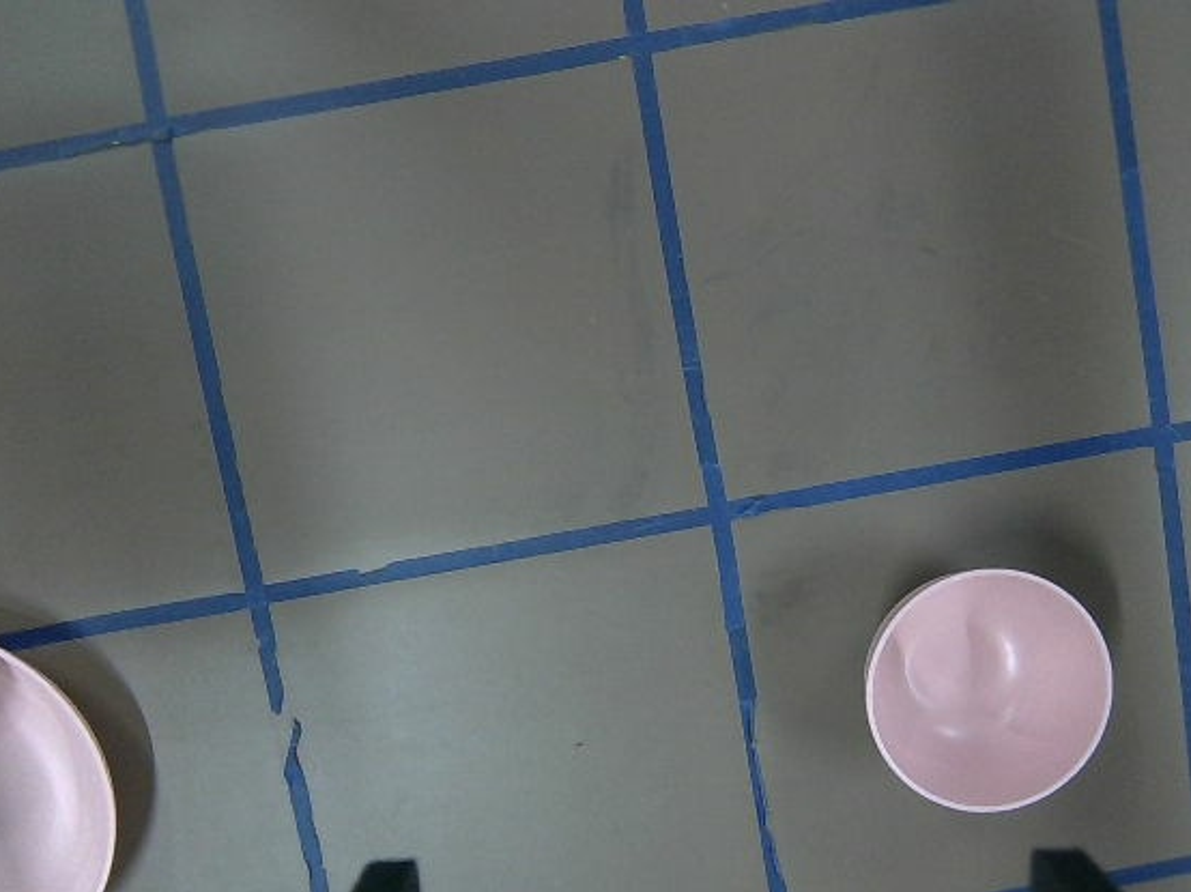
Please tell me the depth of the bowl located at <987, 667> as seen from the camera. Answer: Roughly 0.532 m.
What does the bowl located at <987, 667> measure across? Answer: Approximately 0.117 m.
